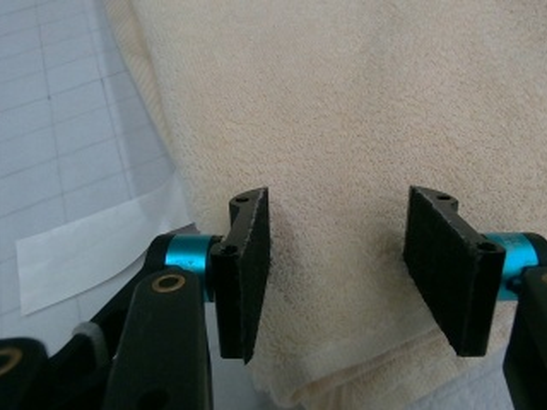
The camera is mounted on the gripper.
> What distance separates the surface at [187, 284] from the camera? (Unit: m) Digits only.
0.069
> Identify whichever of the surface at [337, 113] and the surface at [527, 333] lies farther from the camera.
surface at [337, 113]
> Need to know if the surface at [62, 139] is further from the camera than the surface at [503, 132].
yep
